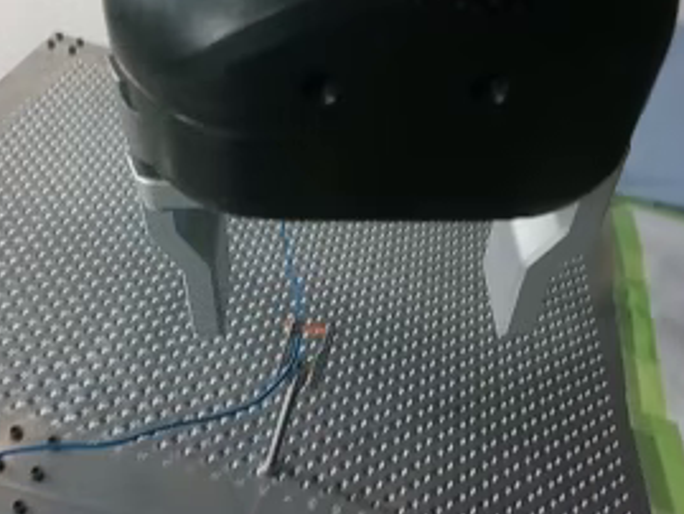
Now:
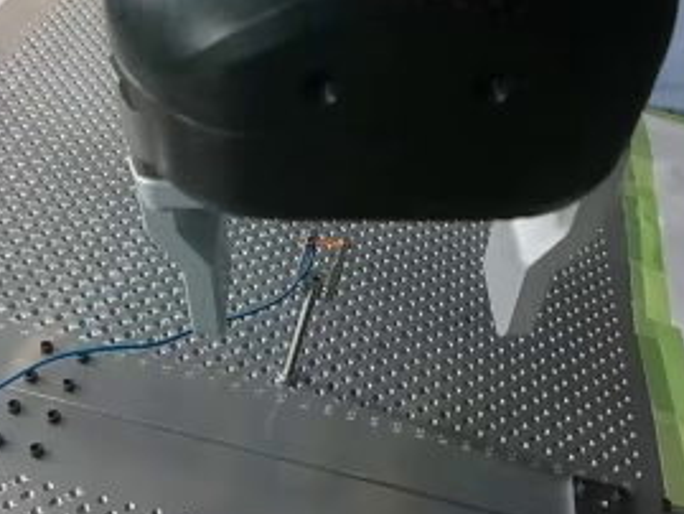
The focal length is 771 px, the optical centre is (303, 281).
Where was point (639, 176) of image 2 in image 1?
[629, 268]
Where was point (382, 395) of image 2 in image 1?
[369, 489]
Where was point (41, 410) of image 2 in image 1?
[7, 500]
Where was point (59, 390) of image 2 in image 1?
[27, 479]
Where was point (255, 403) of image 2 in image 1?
[235, 495]
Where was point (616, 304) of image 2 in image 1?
[611, 395]
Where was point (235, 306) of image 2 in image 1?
[217, 391]
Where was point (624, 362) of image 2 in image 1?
[620, 457]
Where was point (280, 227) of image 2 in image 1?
[267, 310]
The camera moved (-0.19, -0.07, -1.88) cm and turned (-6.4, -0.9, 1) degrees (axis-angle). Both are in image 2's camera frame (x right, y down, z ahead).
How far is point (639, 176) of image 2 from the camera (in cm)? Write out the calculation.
Same point in image 1: (629, 268)
Lens distortion: small
With the camera's turn undone = (629, 268) rotated by (6.4, 0.9, -1) degrees = (645, 175)
Parallax in x = 645 − 639 = 6 px, too small to triangulate
Depth ≈ 97.9 cm
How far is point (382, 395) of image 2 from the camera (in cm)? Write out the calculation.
Same point in image 1: (369, 489)
Lens distortion: small
With the camera's turn undone = (369, 489) rotated by (6.4, 0.9, -1) degrees = (382, 398)
Parallax in y = 398 − 395 = 3 px, too small to triangulate
Depth ≈ 66.7 cm
